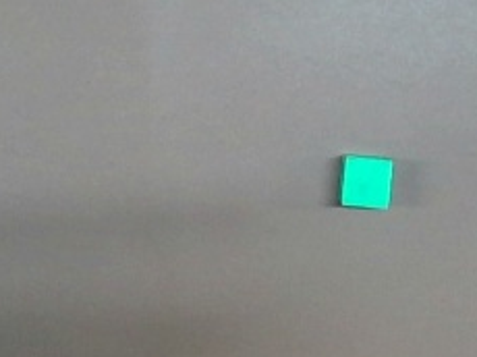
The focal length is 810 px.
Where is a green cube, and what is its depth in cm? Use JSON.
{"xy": [368, 177], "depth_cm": 59.2}
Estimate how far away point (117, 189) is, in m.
0.627
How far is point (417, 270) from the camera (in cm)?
63.8
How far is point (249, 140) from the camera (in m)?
0.619
